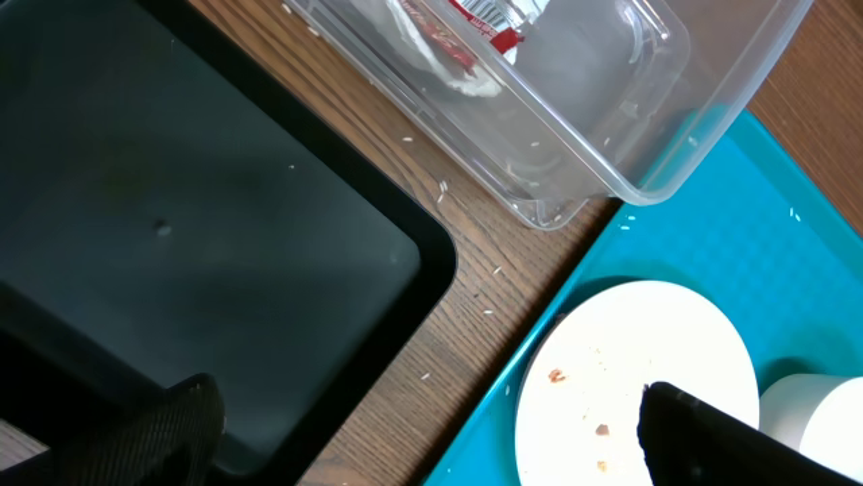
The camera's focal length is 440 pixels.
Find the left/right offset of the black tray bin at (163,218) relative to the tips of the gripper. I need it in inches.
5.6 inches left
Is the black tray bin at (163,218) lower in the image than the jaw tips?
no
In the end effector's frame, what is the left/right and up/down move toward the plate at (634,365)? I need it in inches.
5.4 inches right, 5.3 inches down
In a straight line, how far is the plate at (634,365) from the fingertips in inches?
9.9 inches
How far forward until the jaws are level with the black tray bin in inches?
5.6 inches
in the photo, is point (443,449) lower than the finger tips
yes
